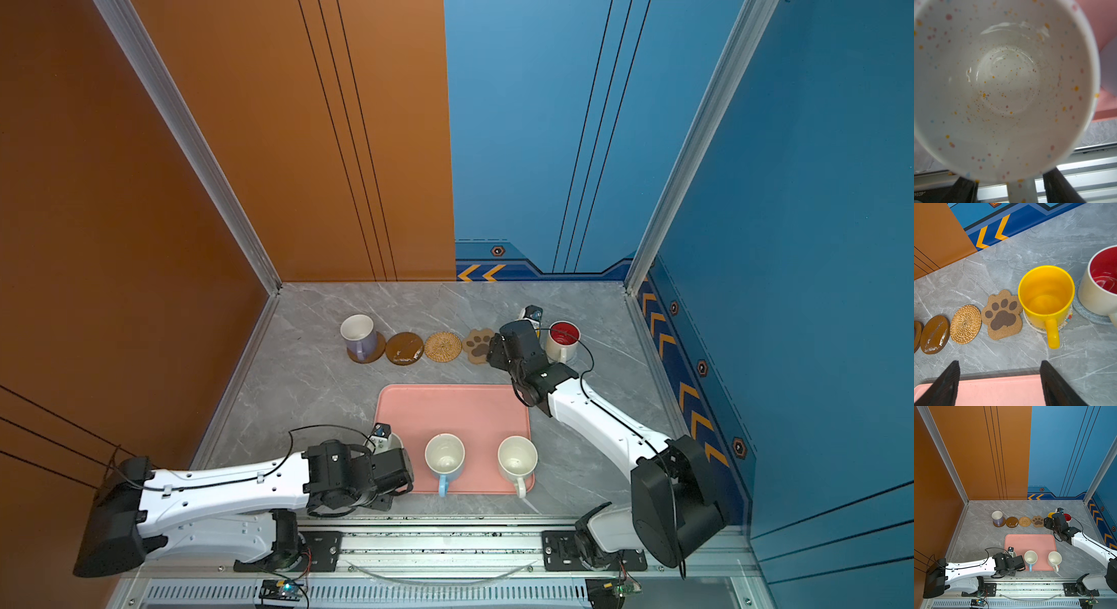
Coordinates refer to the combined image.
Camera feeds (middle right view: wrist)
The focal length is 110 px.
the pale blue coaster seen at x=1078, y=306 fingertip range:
9 inches.
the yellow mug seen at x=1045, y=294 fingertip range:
8 inches.
